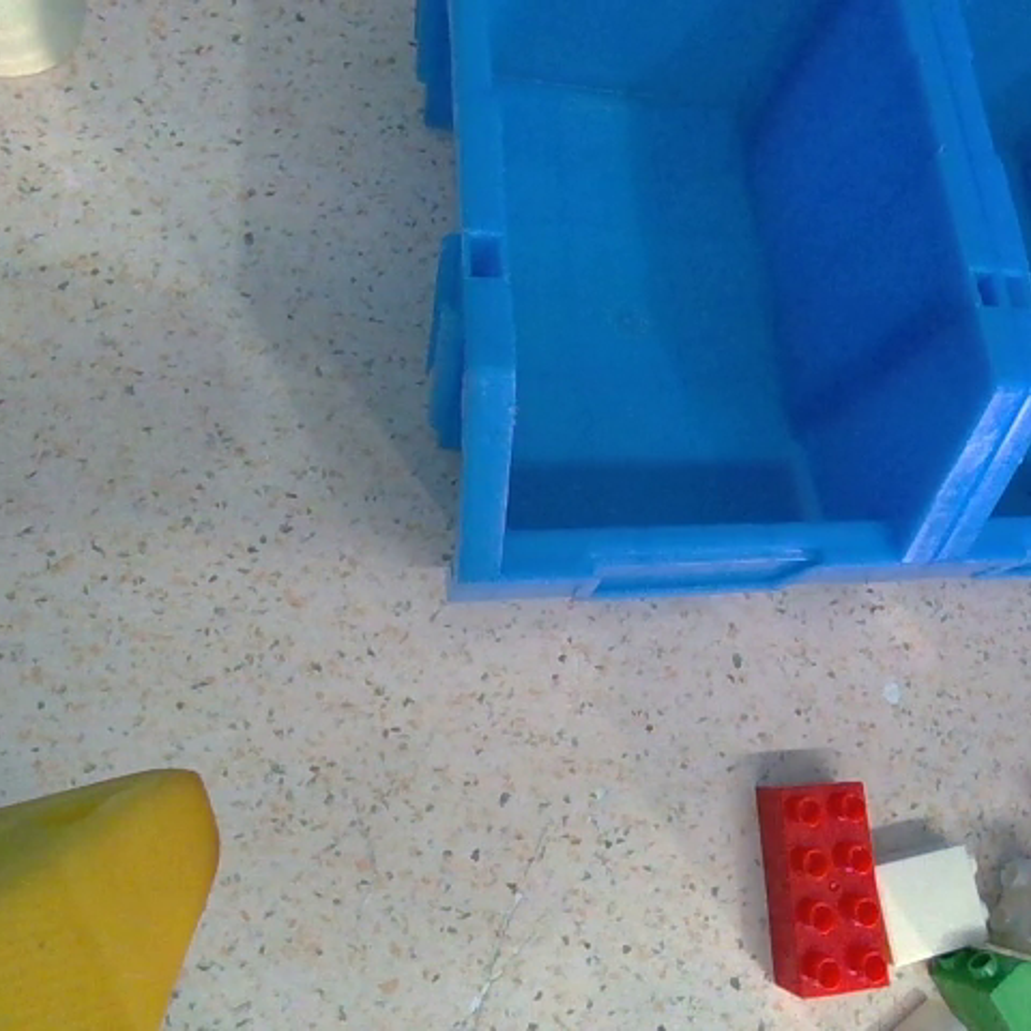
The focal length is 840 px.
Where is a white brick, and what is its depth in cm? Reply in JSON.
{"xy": [933, 903], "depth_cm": 28.0}
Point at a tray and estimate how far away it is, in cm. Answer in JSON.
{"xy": [636, 563], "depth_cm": 24.6}
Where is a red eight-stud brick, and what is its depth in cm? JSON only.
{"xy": [823, 886], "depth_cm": 26.9}
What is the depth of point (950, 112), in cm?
25.2
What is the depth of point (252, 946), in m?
0.24
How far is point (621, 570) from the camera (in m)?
0.25
